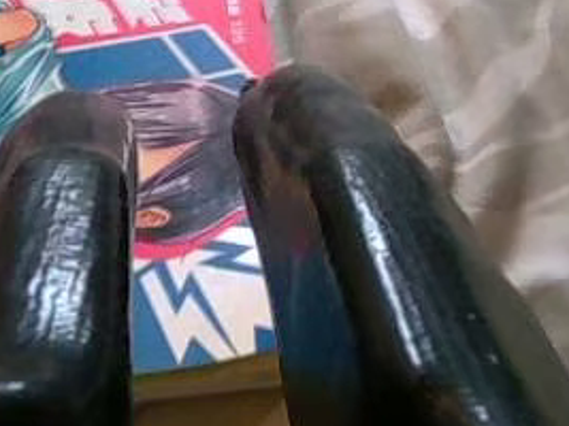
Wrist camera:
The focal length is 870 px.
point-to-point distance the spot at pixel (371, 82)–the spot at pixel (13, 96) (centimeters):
8.8
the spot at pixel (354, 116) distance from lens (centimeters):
8.4
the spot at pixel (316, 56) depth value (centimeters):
21.1
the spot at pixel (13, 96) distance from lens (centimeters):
20.5
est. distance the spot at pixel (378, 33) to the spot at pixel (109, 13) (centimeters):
7.0
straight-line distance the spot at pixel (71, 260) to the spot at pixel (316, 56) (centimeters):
15.5
